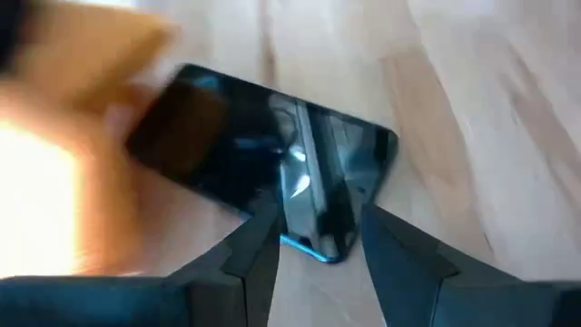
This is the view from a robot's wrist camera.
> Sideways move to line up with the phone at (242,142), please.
Looks like 3.9cm left.
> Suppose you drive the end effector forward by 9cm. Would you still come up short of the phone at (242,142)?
no
